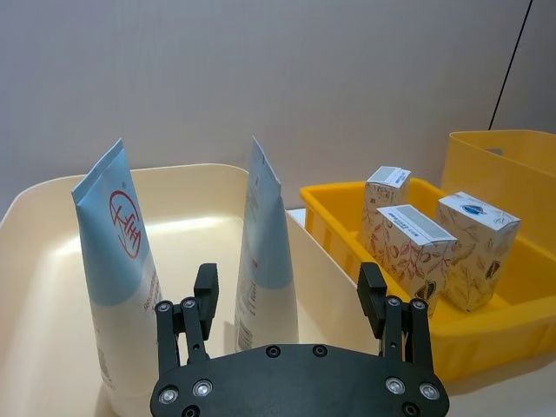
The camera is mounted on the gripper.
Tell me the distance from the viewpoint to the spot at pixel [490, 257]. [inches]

roughly 11.7 in

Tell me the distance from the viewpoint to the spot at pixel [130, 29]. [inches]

roughly 13.9 in

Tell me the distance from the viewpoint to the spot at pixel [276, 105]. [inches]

roughly 17.4 in

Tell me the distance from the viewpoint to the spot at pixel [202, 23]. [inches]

roughly 14.6 in

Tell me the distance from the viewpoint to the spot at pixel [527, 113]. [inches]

roughly 23.6 in

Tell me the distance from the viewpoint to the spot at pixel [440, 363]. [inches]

roughly 9.5 in

